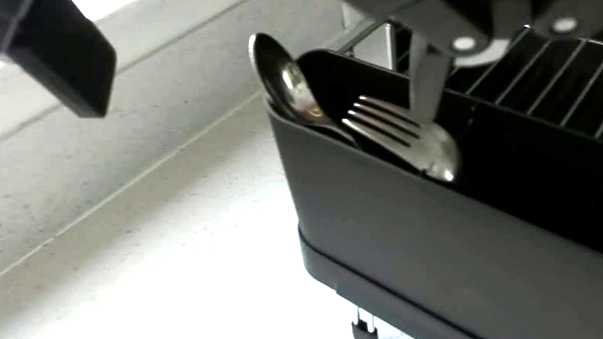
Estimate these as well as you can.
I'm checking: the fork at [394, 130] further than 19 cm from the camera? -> yes
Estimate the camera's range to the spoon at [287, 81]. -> ~27.7 cm
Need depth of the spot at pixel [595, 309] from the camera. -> ~20.7 cm
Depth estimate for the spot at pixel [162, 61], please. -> ~51.5 cm
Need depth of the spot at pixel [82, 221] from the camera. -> ~51.7 cm
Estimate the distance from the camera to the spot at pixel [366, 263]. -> ~30.6 cm
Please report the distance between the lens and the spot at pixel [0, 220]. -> ~46.9 cm
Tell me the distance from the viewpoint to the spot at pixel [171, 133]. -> ~55.4 cm
